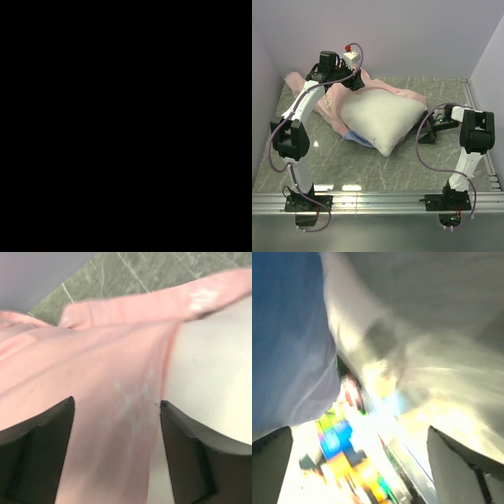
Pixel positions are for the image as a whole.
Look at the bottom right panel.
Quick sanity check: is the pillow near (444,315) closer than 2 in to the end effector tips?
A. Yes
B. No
B
